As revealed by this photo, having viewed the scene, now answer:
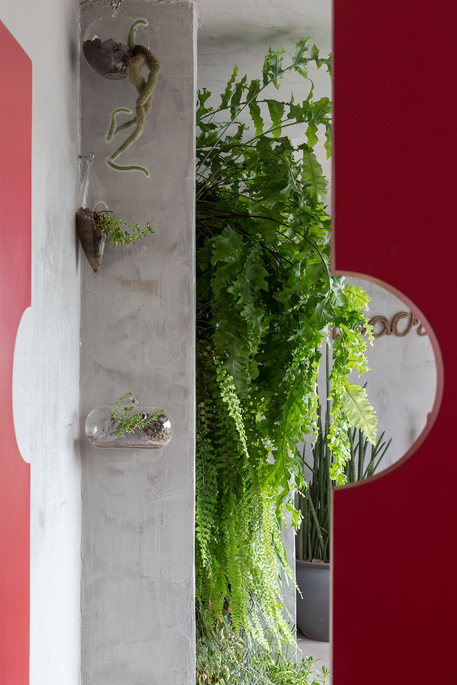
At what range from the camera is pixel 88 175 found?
1.71 meters

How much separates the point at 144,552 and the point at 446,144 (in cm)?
151

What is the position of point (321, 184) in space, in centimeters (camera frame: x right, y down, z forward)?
(29, -49, 181)

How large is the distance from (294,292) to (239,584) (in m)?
0.97

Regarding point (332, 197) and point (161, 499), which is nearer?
point (332, 197)

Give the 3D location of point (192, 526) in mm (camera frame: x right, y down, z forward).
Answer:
(-109, 548, 1755)

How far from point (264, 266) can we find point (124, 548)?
3.41 ft

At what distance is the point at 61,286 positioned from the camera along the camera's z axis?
1.51 m

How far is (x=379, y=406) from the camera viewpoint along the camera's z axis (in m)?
4.66

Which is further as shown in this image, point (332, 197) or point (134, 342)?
point (134, 342)

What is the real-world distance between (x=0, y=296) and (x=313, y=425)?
116 cm

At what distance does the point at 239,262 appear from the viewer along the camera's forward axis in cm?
185

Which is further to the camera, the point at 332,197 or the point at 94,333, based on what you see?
the point at 94,333

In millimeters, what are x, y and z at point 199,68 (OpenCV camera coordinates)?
(-119, -1135, 2432)

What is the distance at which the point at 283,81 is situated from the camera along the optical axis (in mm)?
2533

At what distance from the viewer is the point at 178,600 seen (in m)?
1.73

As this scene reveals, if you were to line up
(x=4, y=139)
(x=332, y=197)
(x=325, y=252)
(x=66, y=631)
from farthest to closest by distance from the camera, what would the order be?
1. (x=325, y=252)
2. (x=66, y=631)
3. (x=4, y=139)
4. (x=332, y=197)

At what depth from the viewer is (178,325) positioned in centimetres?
179

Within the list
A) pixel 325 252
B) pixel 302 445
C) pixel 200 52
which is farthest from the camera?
pixel 302 445

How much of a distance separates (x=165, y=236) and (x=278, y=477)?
0.83 meters

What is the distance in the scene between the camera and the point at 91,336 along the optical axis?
1.78 meters

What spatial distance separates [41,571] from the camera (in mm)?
1290

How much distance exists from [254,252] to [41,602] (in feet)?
3.73
